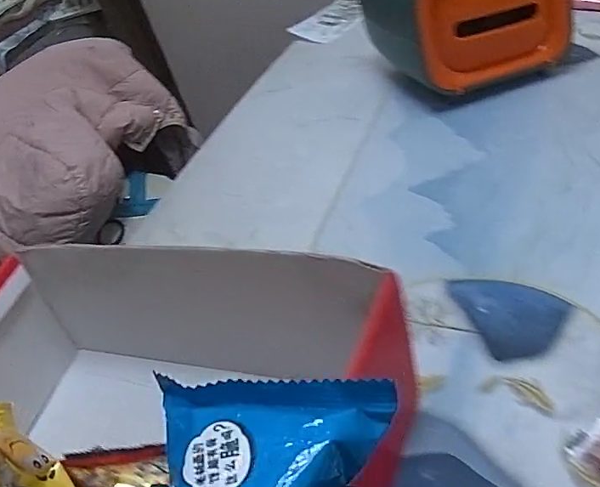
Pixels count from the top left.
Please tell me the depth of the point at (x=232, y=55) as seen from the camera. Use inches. 51.3 inches from the camera.
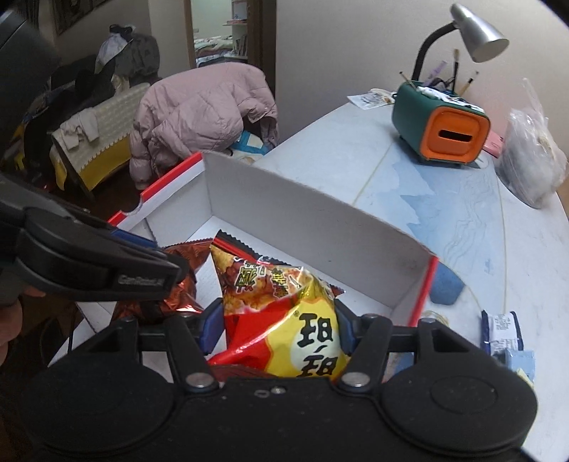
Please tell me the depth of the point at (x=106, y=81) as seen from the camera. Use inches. 47.5 inches from the camera.
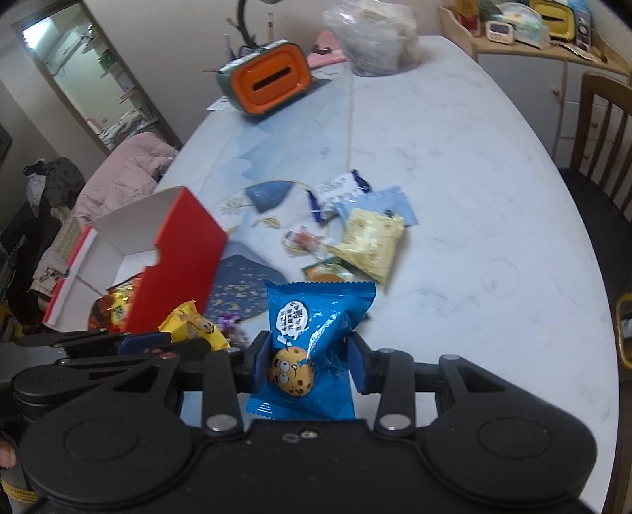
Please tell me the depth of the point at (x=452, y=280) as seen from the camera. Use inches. 10.5 inches from the camera.
